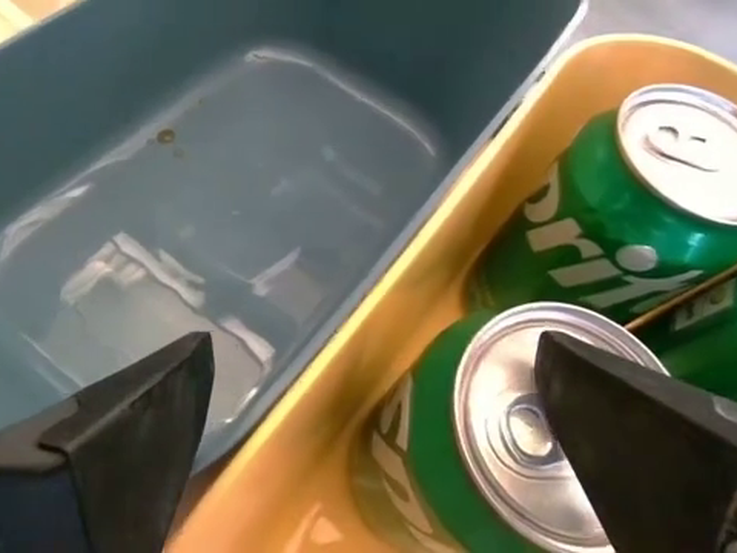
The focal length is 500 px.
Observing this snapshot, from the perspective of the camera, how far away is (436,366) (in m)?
0.122

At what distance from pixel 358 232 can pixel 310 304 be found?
5.0 cm

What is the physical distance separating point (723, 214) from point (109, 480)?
17.2 cm

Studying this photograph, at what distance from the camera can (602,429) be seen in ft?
0.300

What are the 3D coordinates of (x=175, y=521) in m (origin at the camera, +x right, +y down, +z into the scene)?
(-0.039, 0.050, 0.098)

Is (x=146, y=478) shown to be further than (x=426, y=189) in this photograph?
No

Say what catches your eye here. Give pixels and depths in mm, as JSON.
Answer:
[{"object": "empty blue bin", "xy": [228, 231], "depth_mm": 256}, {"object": "green can", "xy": [528, 407], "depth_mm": 114}]

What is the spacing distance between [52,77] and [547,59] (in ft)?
0.683

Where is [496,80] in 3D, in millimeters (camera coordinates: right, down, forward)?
(64, -98, 252)

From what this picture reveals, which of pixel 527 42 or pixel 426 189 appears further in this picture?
pixel 426 189

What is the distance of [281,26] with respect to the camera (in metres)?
0.301

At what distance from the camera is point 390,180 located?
28.8 centimetres

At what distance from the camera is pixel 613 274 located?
0.173 metres

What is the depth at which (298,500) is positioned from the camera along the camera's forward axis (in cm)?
20.0

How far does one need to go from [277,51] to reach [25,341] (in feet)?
0.725

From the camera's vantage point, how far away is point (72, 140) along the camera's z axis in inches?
9.42

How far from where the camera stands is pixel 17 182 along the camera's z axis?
225mm

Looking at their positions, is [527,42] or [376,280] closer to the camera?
[376,280]
